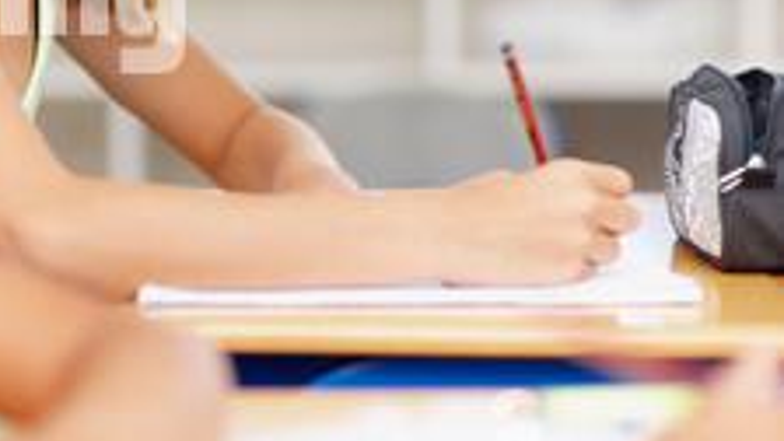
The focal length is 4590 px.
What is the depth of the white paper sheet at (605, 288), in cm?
224.0
